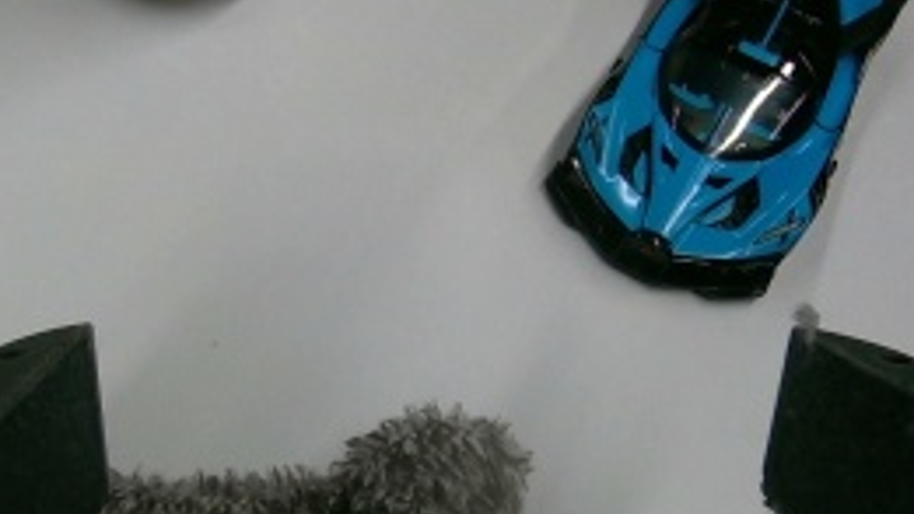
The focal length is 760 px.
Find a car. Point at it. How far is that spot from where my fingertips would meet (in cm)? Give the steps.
Where the fingertips would meet: at (433, 358), depth ≈ 11.4 cm
Car: at (691, 176), depth ≈ 20.4 cm
Ahead = object depth − fingertip depth = 20.4 − 11.4 = 9.0 cm
Right of the fingertips ≈ 7.7 cm
Down from the fingertips ≈ -4.3 cm
Total distance = √(ahead² + right² + down²) = √(9.0² + 7.7² + (-4.3)²) = 12.6 cm
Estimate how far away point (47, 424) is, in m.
0.080
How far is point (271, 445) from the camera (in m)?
0.180
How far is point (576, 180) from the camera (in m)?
0.212
